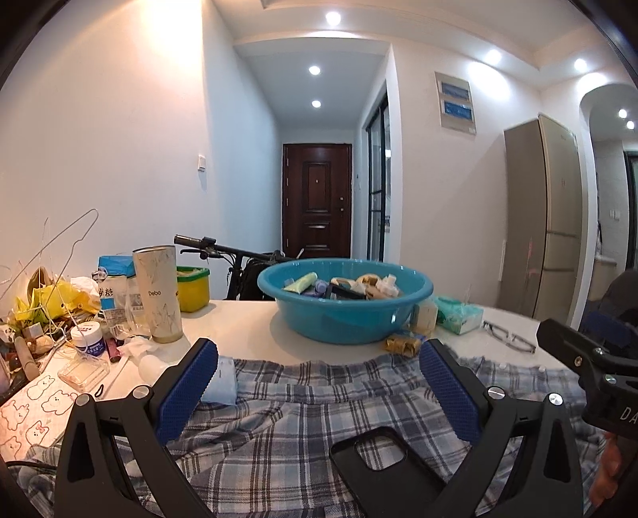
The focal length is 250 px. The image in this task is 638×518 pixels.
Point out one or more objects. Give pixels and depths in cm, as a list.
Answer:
- blue-and-grey plaid shirt (303, 403): 25.8 cm
- pale green tube (301, 281): 44.6 cm
- teal plastic basin (345, 315): 35.2 cm
- white round table (243, 319): 49.7 cm
- blue-and-white packet (221, 381): 24.7 cm
- Debo tumbler (158, 293): 34.2 cm

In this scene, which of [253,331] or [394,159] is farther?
[394,159]

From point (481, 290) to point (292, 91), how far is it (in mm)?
2934

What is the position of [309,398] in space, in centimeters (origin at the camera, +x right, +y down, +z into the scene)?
(-1.2, 15.6, 26.7)

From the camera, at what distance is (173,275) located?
1.208 feet

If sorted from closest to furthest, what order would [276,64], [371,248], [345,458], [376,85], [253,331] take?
[345,458]
[253,331]
[276,64]
[376,85]
[371,248]

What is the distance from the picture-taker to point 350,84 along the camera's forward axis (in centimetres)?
216.0

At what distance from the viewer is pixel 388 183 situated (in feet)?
7.52

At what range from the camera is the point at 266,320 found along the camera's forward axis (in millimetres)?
498

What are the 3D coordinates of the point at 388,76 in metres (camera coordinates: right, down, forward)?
(0.571, -1.566, 1.479)

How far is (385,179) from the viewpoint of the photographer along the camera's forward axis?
7.737 ft

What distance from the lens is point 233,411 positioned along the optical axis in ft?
0.76

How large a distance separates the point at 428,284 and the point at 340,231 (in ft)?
12.75

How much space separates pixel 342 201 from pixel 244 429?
4175 mm

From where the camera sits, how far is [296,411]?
0.24 meters

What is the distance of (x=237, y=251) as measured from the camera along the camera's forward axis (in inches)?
33.07

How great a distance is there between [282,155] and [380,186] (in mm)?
2200

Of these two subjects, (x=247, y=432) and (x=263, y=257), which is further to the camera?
(x=263, y=257)
